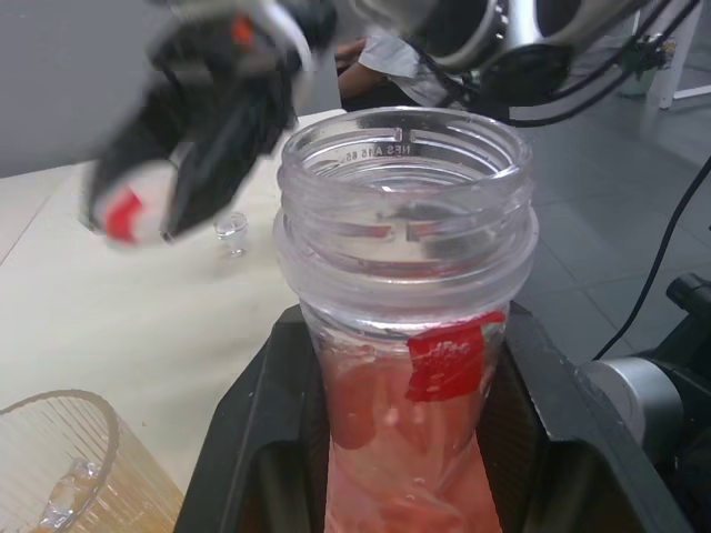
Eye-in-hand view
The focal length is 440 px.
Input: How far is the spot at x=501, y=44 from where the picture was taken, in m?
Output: Approximately 0.257 metres
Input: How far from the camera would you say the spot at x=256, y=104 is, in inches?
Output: Approximately 6.7 inches
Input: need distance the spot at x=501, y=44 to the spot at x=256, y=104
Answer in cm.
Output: Approximately 16.7 centimetres
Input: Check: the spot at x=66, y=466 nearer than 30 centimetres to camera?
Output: Yes
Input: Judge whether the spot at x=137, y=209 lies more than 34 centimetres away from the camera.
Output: No
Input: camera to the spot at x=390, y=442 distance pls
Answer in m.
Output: Approximately 0.068 metres
